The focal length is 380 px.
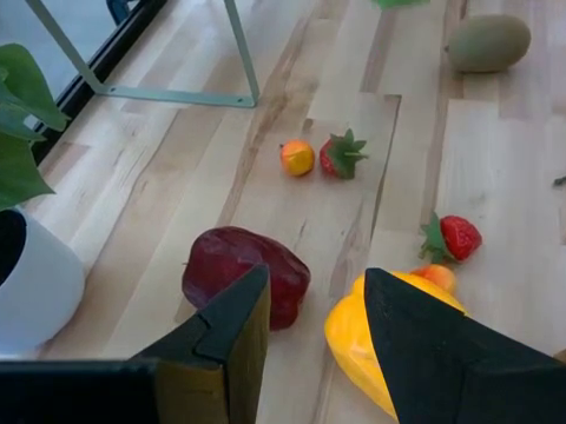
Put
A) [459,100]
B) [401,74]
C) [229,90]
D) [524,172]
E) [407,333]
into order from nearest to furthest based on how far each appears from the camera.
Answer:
1. [407,333]
2. [524,172]
3. [459,100]
4. [401,74]
5. [229,90]

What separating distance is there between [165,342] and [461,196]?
29.4 cm

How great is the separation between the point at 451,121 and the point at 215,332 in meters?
0.343

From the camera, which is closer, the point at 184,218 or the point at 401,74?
the point at 184,218

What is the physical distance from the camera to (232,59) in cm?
45.7

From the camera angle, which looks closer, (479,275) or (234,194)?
(479,275)

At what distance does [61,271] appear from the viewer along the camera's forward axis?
0.915 ft

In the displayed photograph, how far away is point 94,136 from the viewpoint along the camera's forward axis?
42.2 centimetres

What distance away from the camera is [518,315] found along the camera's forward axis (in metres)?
0.250

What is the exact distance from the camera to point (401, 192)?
316mm

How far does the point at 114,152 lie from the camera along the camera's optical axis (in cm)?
40.2

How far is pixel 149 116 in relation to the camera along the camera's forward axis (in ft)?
1.393

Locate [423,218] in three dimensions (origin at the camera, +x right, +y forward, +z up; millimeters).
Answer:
(111, 300, -5)

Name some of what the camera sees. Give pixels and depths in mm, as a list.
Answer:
- yellow pepper (353,338): 201 mm
- maroon fruit (217,264): 239 mm

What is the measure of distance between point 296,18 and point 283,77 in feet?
0.368

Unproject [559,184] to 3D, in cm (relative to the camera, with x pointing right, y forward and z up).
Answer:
(21.6, 29.6, 2.2)

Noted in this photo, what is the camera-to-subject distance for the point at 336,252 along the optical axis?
296mm

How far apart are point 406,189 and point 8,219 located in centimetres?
29.8
